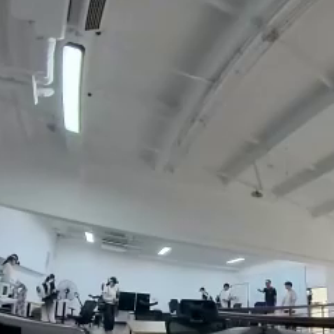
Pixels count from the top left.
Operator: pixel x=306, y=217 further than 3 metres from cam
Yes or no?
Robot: yes
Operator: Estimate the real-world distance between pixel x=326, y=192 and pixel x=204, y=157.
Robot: 301.6 centimetres
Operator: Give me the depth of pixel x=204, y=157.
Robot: 406.6 centimetres
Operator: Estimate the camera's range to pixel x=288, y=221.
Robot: 451.5 centimetres
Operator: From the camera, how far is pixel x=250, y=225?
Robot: 431.5 centimetres
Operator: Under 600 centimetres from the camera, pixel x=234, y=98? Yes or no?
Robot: yes
